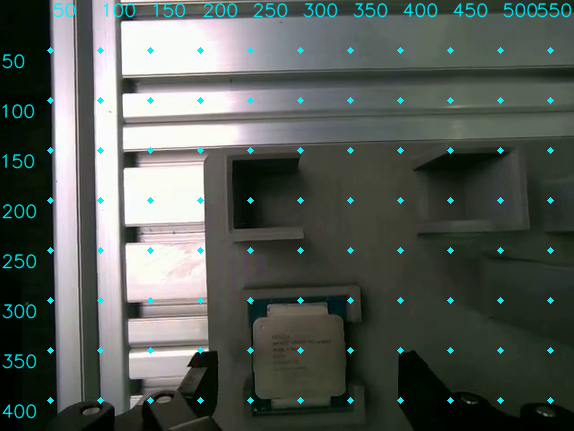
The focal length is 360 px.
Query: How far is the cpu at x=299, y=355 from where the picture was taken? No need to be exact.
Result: 16 cm
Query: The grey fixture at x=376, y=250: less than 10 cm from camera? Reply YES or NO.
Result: NO
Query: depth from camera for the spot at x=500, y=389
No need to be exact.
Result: 18 cm
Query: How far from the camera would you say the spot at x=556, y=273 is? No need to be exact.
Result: 14 cm
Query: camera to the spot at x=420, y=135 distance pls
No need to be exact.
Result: 19 cm
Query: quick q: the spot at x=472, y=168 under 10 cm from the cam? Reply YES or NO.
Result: NO
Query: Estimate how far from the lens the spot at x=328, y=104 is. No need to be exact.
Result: 19 cm
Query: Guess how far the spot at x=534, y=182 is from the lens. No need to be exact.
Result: 19 cm
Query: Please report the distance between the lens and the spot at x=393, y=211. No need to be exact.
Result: 18 cm
